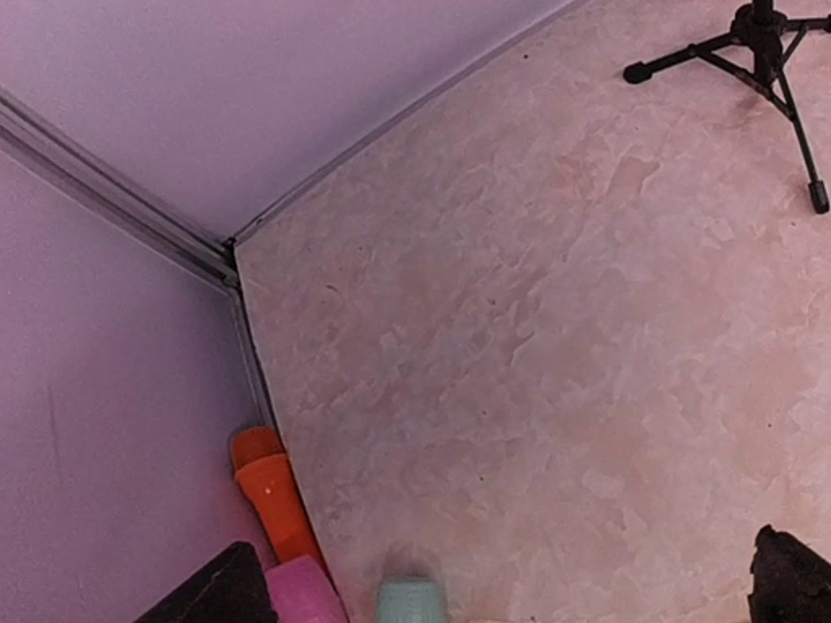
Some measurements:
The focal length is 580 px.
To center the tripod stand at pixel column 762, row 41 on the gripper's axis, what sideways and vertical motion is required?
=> Right by 17.0 centimetres, up by 9.2 centimetres
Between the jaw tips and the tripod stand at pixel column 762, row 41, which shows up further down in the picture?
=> The jaw tips
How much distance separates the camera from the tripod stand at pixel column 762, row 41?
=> 32.6 centimetres
